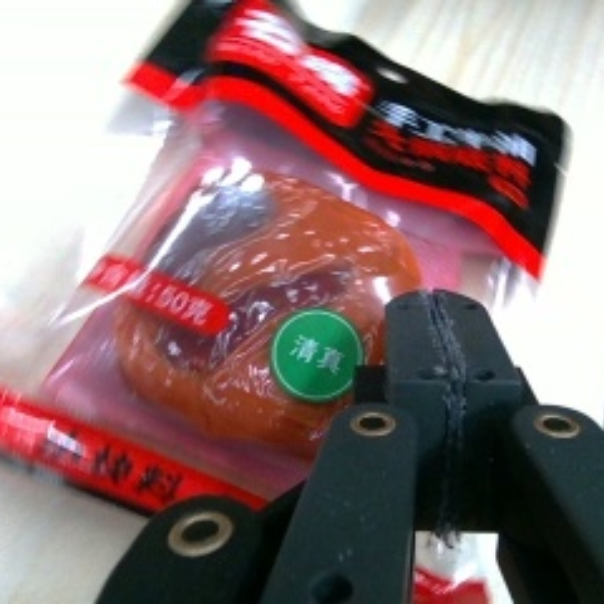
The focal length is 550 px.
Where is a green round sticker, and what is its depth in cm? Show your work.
Location: (318, 351)
Edges: (318, 310), (318, 401)
Size in the image = 401 - 310 = 91 px
True size ~ 1.8 cm
Depth = focal length * true size / size in the image = 550 * 1.8 / 91 = 10.9 cm
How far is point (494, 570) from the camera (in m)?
0.103
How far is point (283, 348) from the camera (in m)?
0.108
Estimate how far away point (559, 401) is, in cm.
13.8
